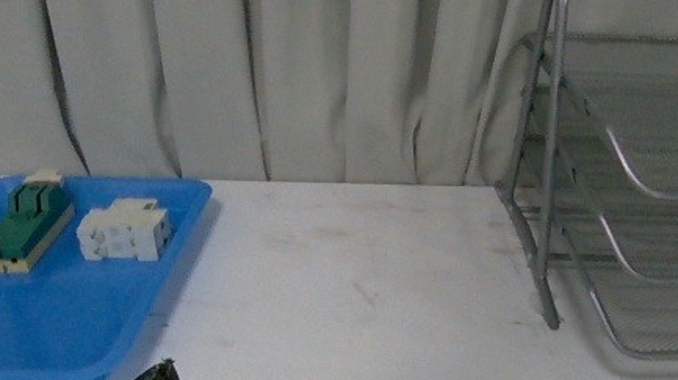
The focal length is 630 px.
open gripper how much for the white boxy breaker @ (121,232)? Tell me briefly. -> 8.7 centimeters wide.
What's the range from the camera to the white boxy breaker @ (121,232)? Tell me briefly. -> 59.6 centimeters or so.
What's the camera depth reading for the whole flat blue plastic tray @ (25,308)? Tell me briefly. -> Looks like 54.2 centimeters.
